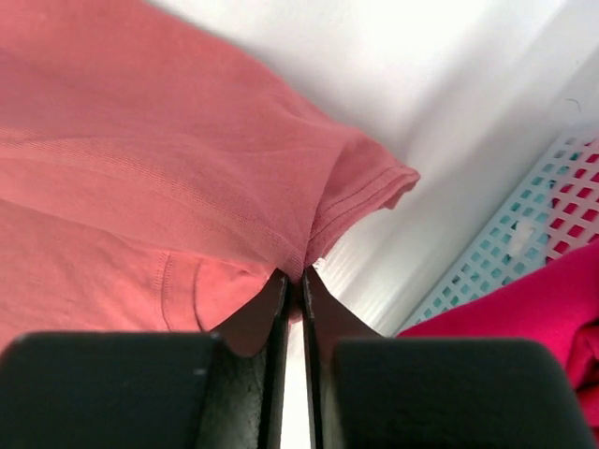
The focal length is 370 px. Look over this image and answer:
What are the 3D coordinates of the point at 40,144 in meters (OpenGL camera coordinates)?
(-0.111, 0.034, -0.155)

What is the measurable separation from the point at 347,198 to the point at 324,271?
0.104 metres

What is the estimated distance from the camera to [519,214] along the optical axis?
234mm

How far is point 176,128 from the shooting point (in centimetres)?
18.0

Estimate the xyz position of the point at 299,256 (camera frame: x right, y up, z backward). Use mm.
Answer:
(-1, -13, -146)

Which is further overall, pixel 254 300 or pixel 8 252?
pixel 8 252

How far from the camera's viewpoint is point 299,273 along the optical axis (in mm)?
129

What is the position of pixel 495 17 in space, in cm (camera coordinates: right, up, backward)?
(11.3, 12.1, -21.1)

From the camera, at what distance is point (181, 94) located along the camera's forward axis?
18.4 centimetres

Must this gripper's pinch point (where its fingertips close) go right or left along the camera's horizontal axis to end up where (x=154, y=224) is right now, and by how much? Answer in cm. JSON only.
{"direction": "left", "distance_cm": 6.3}

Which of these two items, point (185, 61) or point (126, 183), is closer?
point (126, 183)

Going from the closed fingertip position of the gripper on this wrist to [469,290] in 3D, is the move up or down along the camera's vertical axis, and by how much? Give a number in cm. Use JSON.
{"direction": "down", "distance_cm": 2.5}

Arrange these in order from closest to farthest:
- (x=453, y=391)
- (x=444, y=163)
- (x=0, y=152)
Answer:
(x=453, y=391)
(x=0, y=152)
(x=444, y=163)

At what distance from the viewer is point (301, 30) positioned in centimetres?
19.2

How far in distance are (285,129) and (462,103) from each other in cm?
12.5

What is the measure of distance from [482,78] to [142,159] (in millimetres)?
202

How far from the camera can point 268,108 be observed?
181mm

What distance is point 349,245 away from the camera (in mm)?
252

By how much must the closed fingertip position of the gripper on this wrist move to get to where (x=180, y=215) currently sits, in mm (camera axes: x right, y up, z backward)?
(-50, 22, -10)

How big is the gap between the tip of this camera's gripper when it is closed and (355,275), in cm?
12.3

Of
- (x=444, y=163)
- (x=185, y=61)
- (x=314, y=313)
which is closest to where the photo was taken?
(x=314, y=313)

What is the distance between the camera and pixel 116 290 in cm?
22.6

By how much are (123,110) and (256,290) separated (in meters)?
0.128

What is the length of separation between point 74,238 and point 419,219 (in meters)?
0.218

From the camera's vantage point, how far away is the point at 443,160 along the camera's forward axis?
0.792ft

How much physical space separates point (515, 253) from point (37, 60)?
0.902 ft

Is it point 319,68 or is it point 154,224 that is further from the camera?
point 319,68
